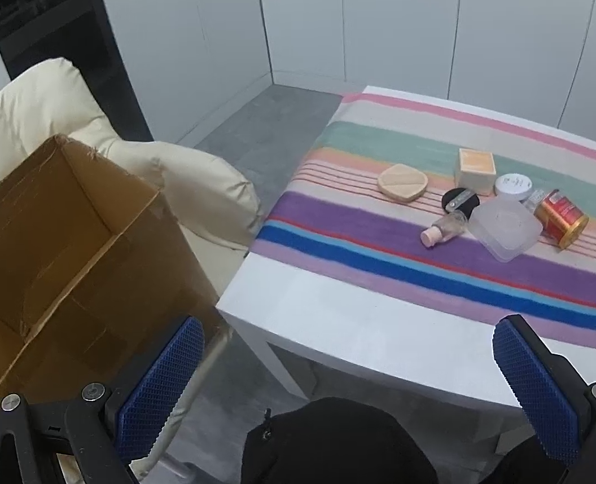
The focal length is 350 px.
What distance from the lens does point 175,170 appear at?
0.476 metres

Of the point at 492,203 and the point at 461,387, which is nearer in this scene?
the point at 461,387

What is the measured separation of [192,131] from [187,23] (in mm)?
457

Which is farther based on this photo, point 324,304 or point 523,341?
point 324,304

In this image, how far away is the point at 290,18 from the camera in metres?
1.328

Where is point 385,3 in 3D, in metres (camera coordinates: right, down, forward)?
(0.300, -0.899, 1.049)

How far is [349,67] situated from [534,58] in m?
0.793

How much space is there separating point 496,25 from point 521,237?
0.983 m

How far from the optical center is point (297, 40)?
1.406 meters

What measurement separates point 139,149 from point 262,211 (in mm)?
241

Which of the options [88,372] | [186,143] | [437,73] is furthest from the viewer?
[186,143]

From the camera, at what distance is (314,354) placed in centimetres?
36.3

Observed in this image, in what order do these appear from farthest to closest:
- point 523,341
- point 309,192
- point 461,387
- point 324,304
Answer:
point 309,192
point 324,304
point 461,387
point 523,341

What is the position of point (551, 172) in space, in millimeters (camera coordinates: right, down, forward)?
(412, -109, 449)

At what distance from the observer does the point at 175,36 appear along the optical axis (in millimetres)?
1080

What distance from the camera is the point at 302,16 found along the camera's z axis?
1.288 metres

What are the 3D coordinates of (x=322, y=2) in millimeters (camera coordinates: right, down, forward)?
(69, -985, 1184)

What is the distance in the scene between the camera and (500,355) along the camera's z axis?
9.3cm

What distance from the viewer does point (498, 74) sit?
101.3cm

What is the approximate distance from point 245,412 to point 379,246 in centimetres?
56.9

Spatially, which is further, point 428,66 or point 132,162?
point 428,66

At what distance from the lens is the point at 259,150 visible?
1334 millimetres

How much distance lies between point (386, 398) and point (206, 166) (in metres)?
0.637
